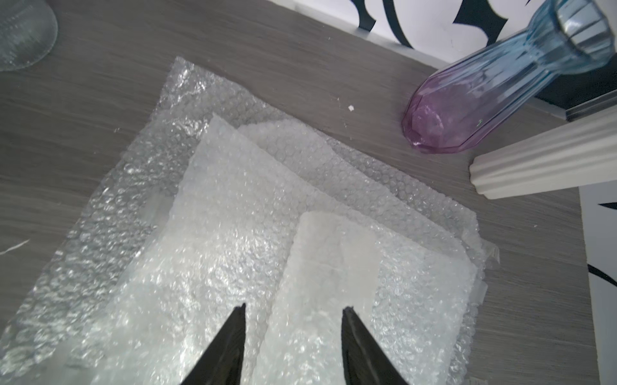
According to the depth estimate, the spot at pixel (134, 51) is 9.3 in from the camera.
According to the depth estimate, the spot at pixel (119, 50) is 9.2 in from the camera.
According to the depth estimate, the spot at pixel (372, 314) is 8.5 in from the camera.
